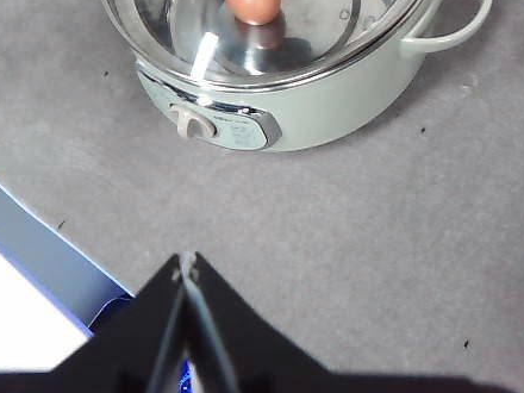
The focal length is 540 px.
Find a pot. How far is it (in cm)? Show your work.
Location: (297, 107)
Edges: (108, 16), (487, 16)
Size in the image = 487 − 108 = 379 px
True size ≈ 25.0 cm
Distance from the camera = focal length × true size / size in the image = 540 × 25.0 / 379 = 35.6 cm
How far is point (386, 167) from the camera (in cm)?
44.2
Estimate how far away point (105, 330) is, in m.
0.092
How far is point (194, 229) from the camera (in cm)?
46.9
